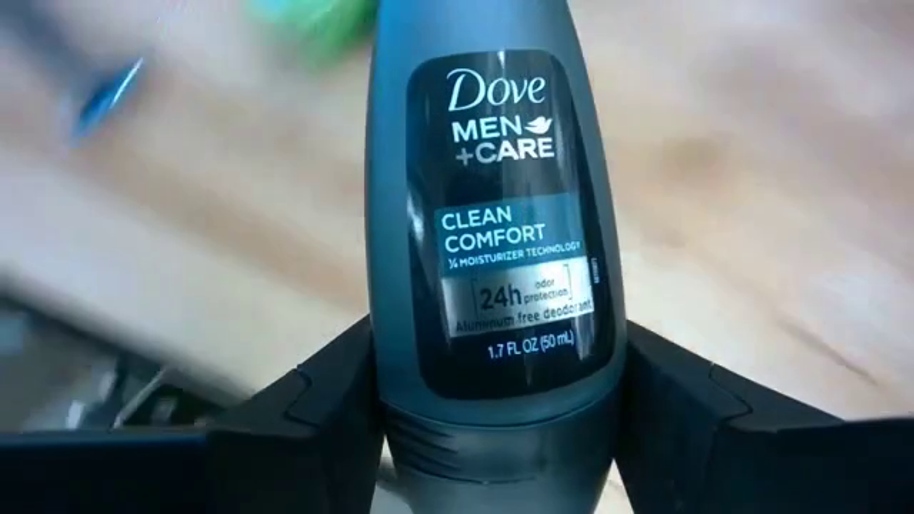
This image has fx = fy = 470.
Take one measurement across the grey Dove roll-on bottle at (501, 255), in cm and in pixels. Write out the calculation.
True span ≈ 4.3 cm
Edge pixels: (369, 263), (617, 249)
Span in pixels = √((617 − 369)² + (263 − 249)²) = 248 px
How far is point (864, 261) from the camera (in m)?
0.228
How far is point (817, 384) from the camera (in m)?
0.249
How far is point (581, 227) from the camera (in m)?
0.076
